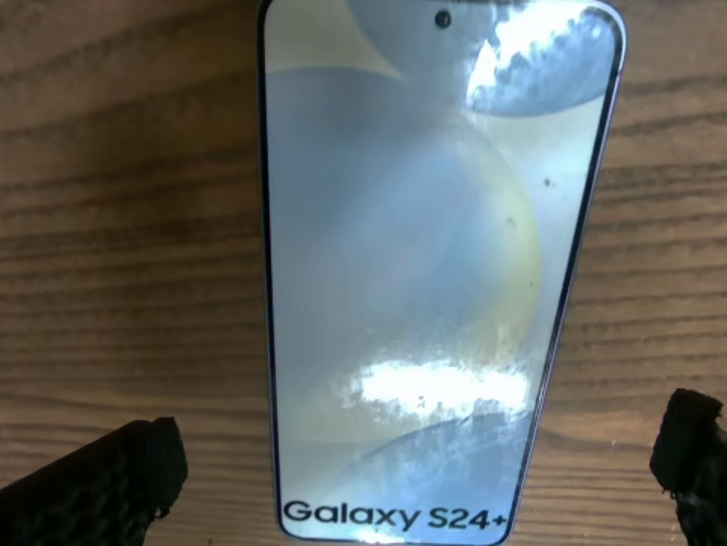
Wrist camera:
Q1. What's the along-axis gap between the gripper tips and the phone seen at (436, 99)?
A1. Moving straight along its axis, the tool tip reaches the level of the phone seen at (436, 99) after 1.5 inches.

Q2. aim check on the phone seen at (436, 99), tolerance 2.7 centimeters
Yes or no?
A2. No

